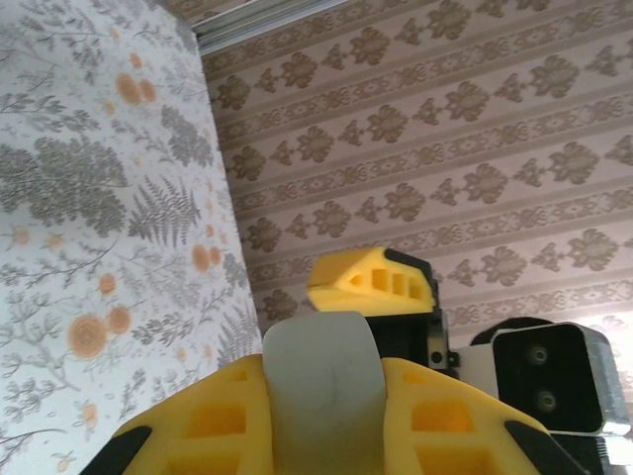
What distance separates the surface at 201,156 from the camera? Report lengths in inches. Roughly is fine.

24 inches.

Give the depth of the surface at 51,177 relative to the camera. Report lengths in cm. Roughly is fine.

35 centimeters.

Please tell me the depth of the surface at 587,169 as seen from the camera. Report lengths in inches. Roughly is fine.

24 inches.

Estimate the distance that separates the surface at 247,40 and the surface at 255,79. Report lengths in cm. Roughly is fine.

8 centimeters.

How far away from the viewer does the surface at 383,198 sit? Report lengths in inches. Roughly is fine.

27 inches.

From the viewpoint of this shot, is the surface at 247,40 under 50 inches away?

Yes.

